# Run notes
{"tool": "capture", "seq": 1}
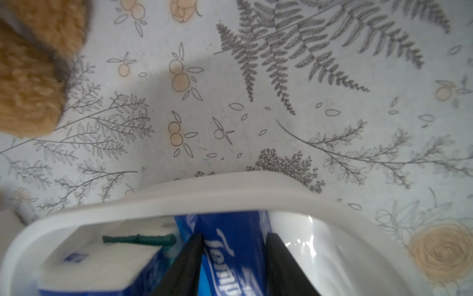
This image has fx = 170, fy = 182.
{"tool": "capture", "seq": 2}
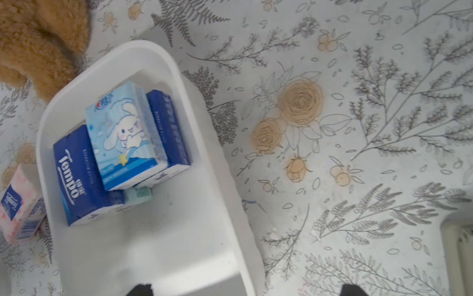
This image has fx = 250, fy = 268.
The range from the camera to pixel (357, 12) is 208 millimeters.
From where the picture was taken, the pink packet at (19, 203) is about 297 millimeters away.
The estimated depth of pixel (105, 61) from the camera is 217 millimeters.
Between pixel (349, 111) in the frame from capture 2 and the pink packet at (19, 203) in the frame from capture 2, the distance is 369 millimeters.
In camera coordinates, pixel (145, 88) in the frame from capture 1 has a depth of 116 millimeters.
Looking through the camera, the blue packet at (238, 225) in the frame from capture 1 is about 76 millimeters away.
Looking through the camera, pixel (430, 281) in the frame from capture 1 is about 107 millimeters away.
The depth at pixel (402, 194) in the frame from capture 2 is 184 millimeters.
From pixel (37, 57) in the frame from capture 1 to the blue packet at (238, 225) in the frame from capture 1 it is 151 millimeters.
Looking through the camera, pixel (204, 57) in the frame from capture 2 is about 258 millimeters away.
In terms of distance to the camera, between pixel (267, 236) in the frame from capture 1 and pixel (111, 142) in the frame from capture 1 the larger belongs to pixel (111, 142) in the frame from capture 1.
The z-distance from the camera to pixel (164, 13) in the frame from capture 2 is 281 millimeters.
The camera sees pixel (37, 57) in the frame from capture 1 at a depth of 101 millimeters.
